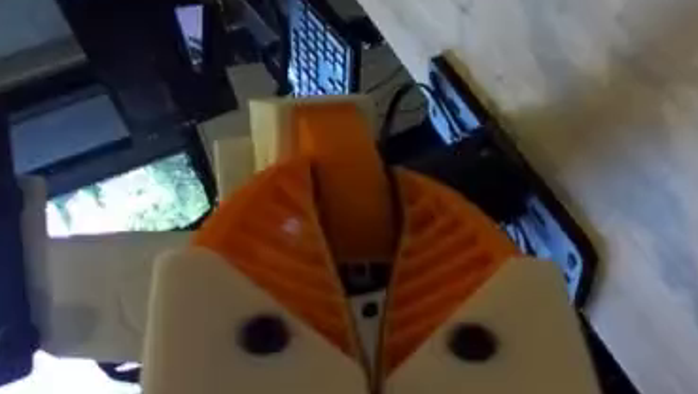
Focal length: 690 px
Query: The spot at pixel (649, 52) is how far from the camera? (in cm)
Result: 27.6
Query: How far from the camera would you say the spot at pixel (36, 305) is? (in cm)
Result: 32.3
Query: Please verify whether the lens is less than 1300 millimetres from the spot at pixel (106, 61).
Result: no
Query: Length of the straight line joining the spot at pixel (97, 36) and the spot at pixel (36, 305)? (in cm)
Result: 204.0
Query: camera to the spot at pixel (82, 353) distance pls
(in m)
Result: 0.324
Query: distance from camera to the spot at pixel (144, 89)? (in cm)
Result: 240.4
